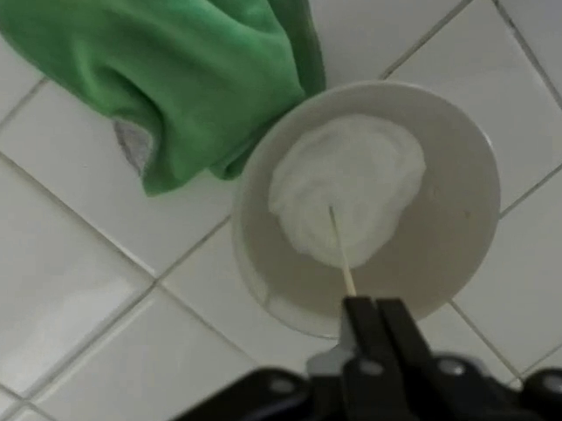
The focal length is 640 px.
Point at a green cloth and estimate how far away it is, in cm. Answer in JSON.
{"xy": [172, 36], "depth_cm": 26.5}
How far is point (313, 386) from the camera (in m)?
0.13
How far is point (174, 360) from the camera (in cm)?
38.5
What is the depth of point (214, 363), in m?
0.39
